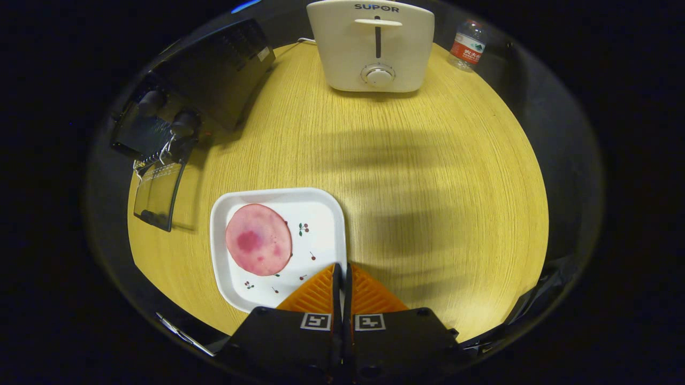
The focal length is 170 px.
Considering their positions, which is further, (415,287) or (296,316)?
(415,287)

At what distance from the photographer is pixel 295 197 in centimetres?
15.0

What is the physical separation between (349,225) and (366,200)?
28 millimetres

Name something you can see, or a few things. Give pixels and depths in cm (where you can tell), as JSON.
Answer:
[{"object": "wooden table", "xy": [428, 176], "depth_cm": 14.5}, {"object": "white square plate", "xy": [321, 214], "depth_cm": 15.0}, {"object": "cream pop-up toaster", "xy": [374, 45]}, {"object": "black toaster oven", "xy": [214, 75]}, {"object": "small water bottle", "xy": [467, 45]}]

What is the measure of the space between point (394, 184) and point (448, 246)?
82mm

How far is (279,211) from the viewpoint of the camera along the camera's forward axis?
6.03 inches

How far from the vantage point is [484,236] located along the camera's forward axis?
12.2cm

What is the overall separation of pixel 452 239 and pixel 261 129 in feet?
0.83

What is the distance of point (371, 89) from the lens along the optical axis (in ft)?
0.57

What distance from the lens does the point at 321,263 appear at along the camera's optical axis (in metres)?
0.14

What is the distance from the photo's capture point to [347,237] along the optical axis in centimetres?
14.3

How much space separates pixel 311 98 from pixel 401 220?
0.20m

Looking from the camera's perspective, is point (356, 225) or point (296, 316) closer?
point (296, 316)

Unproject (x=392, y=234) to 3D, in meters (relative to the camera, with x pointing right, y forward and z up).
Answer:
(0.038, 0.138, -0.037)

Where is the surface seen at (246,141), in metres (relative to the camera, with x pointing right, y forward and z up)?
(-0.129, 0.183, 0.079)

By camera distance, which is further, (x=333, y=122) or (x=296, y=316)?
(x=333, y=122)

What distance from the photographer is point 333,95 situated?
18.6 centimetres

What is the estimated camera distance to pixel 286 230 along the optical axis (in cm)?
14.7
